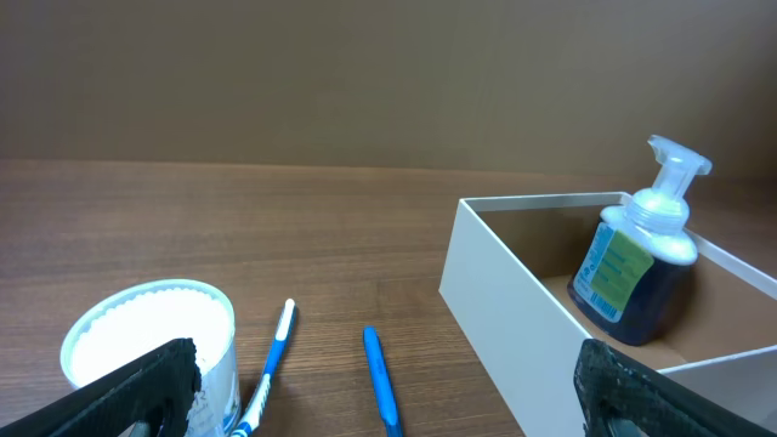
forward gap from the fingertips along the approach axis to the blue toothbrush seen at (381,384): 123 millimeters
